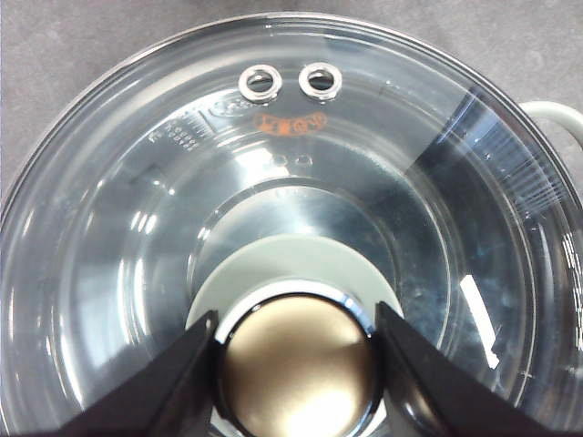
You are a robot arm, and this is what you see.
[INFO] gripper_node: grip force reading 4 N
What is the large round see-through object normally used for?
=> Covering a pot or pan
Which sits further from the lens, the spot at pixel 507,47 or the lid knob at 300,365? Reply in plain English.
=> The spot at pixel 507,47 is deeper.
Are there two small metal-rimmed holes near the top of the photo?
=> Yes, two small metal-rimmed holes sit side by side there.
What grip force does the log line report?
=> The log line reports a grip force of 4 N.
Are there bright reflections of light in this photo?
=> Yes, bright reflections show on the shiny clear surface.
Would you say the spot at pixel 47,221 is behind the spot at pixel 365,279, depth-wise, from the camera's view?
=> yes
